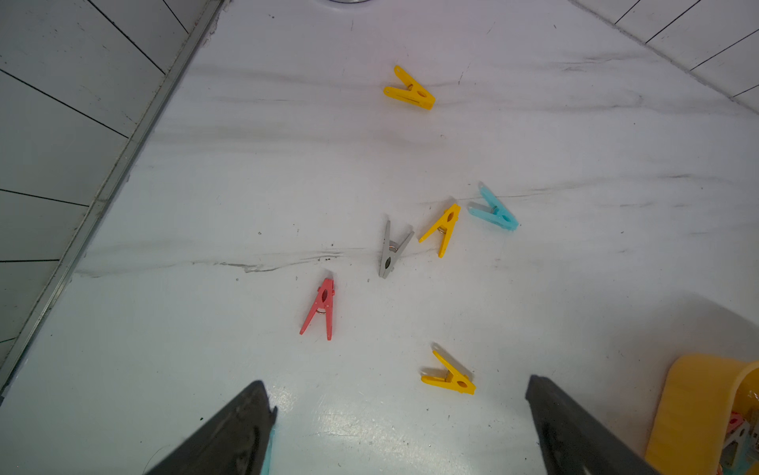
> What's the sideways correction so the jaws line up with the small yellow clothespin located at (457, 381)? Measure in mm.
right by 70mm
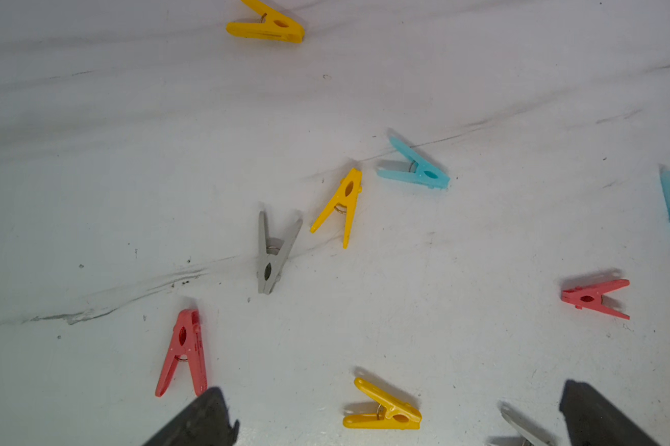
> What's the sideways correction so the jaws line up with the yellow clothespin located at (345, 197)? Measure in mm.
left by 29mm
